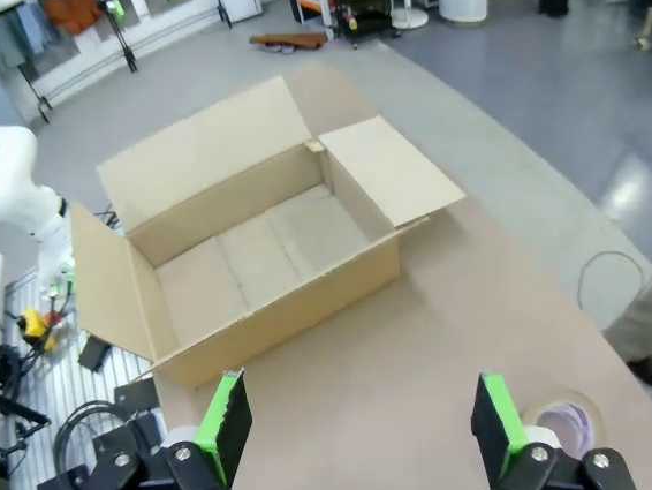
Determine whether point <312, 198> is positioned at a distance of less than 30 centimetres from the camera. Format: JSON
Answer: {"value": false}
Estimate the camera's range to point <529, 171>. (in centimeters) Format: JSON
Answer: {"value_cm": 174.2}
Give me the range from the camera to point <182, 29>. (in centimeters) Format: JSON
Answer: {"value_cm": 349.6}
